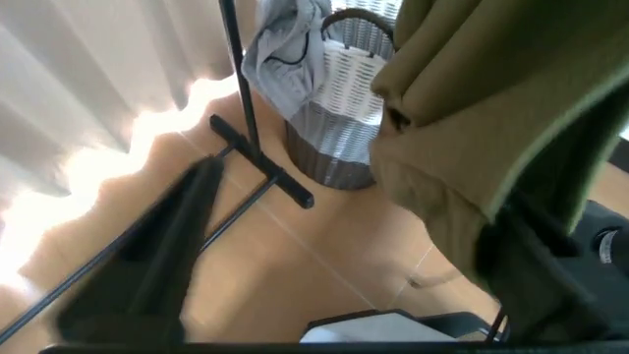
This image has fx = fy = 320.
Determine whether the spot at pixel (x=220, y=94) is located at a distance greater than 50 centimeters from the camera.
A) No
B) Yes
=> B) Yes
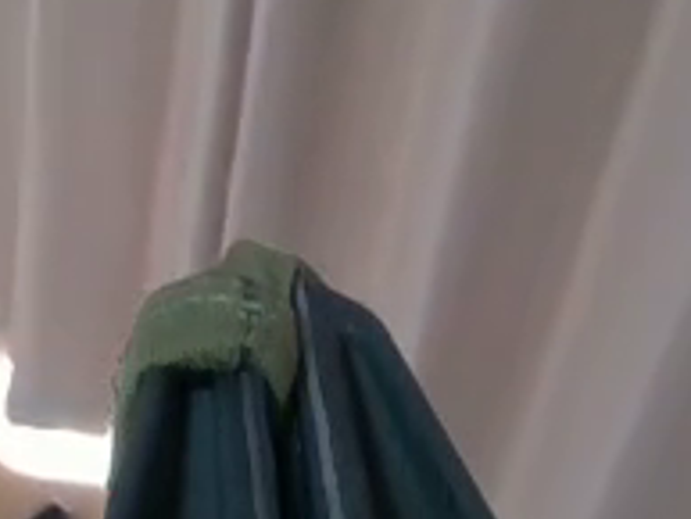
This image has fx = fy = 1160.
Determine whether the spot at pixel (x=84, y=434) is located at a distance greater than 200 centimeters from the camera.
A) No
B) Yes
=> A) No
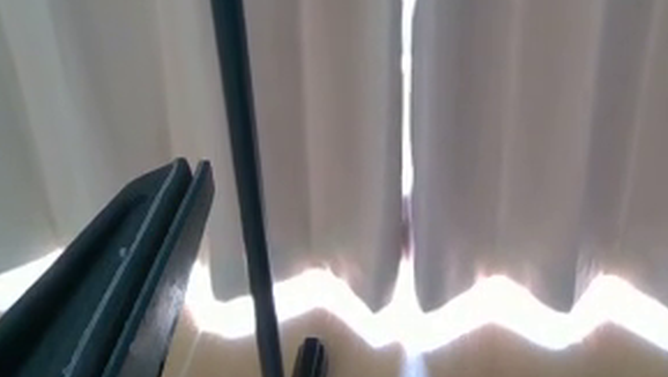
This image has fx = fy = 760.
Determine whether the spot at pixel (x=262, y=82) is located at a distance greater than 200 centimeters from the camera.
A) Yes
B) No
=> B) No
